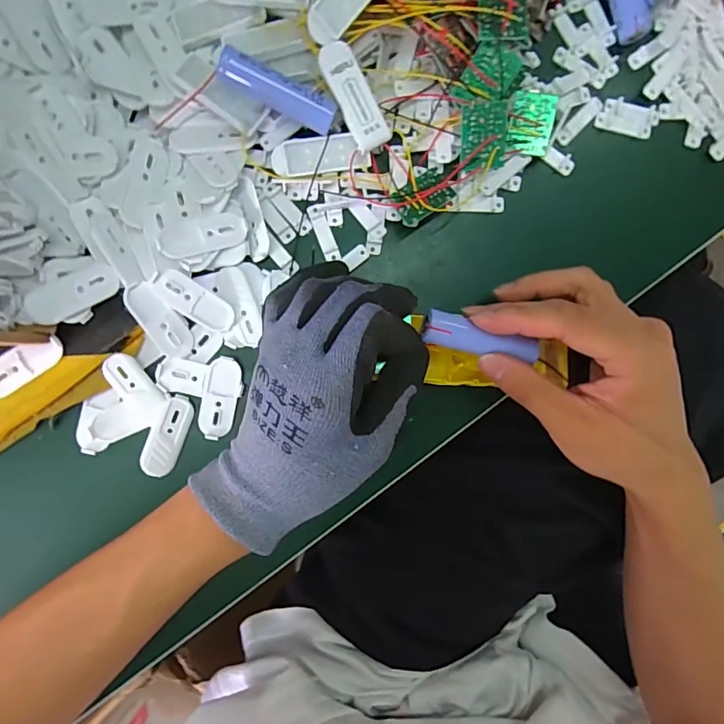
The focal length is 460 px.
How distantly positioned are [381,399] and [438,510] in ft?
0.510

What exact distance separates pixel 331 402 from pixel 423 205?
13.5cm

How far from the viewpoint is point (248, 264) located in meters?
0.275

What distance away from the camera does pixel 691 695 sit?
0.296 metres

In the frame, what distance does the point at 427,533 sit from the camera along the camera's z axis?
0.358 metres

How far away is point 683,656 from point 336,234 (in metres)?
0.343

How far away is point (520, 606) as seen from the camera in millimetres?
367

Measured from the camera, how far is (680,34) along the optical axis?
0.939 feet

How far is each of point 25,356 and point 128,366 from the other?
5.3 centimetres

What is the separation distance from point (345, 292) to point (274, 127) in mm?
119

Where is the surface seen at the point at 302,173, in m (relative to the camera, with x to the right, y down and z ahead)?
(-0.035, -0.111, 0.272)

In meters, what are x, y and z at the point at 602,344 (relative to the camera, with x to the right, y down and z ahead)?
(0.117, -0.009, 0.223)

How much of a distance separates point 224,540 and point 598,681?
13.67 inches

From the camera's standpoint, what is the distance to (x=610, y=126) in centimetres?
29.2

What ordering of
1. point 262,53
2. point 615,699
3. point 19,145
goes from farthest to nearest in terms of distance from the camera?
1. point 615,699
2. point 262,53
3. point 19,145

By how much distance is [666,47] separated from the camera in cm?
28.8

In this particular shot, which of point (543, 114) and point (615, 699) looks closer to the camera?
point (543, 114)

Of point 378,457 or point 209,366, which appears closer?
point 378,457

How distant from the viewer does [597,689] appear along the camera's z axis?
0.377 metres

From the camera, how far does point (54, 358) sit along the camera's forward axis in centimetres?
26.0

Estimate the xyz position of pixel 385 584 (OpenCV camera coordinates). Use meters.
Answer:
(0.018, 0.176, 0.365)

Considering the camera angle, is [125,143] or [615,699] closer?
[125,143]

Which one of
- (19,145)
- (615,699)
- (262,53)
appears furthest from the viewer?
(615,699)
